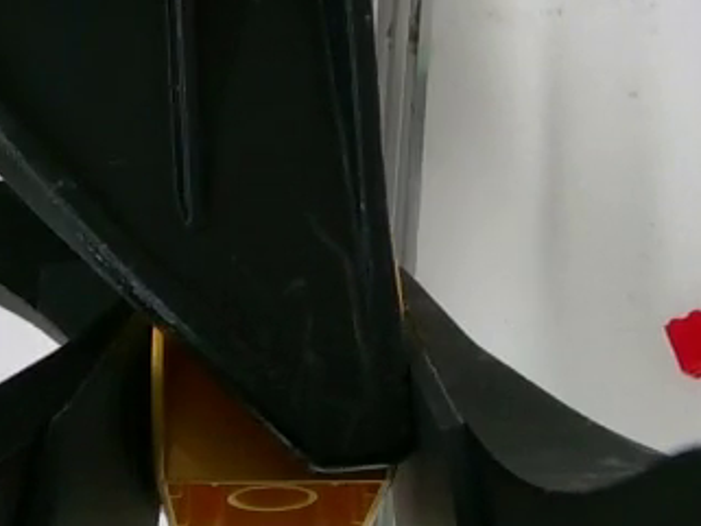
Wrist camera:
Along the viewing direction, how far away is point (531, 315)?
39.6 cm
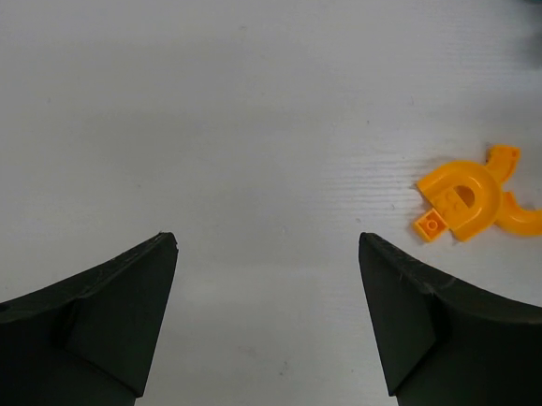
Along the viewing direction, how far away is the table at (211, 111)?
26.1 cm
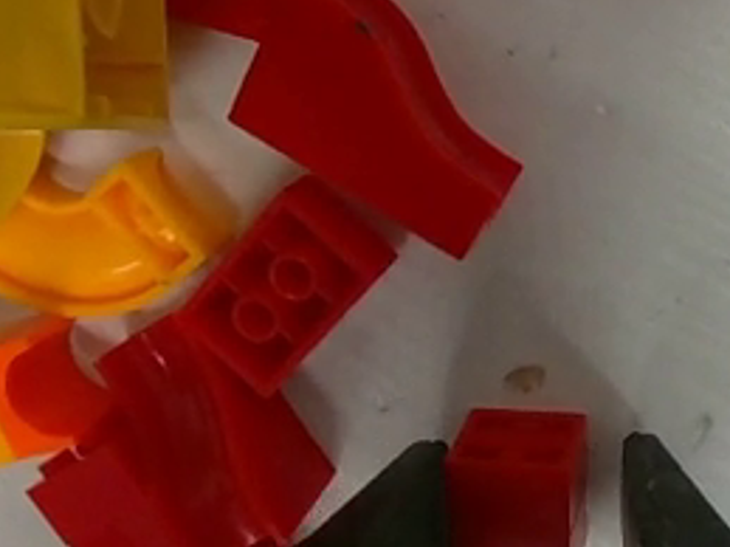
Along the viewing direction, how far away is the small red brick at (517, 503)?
13.6 cm
